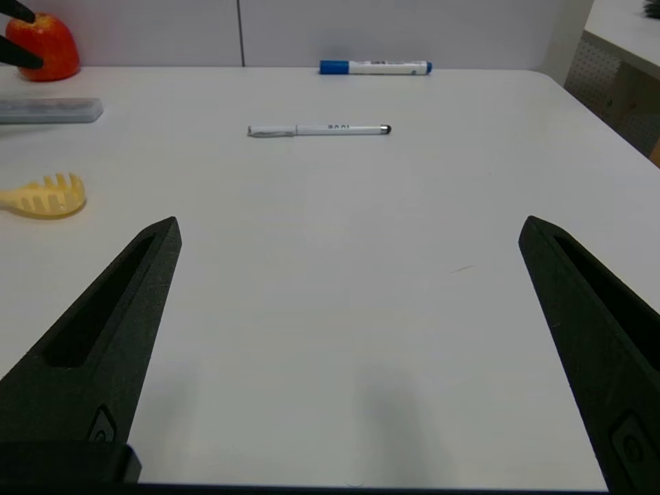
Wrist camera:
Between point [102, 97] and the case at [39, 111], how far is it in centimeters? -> Looks like 7.8 cm.
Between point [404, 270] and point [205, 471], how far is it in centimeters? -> Looks like 16.1 cm.
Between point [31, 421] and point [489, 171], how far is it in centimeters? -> Looks like 38.1 cm.
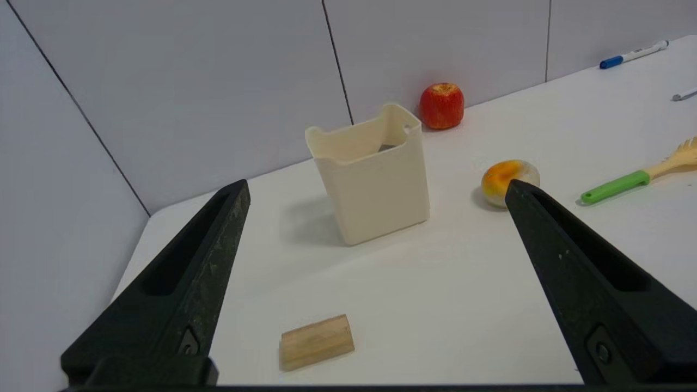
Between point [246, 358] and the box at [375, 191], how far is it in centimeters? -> Looks like 20.9 cm.
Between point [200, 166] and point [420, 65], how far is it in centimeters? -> Looks like 43.0 cm.
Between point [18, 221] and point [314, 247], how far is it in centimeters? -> Looks like 31.8 cm.
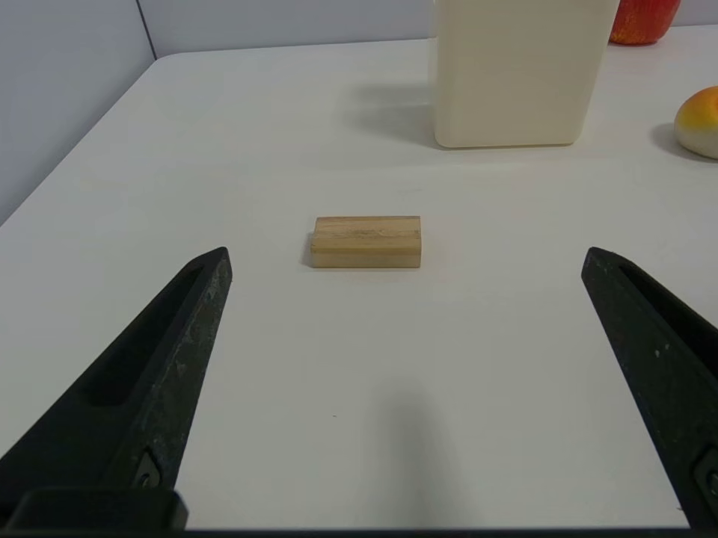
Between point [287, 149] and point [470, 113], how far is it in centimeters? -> Looks like 14.6 cm.
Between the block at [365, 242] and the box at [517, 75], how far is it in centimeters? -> Looks like 16.4 cm.
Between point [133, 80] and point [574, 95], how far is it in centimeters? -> Looks like 47.4 cm.
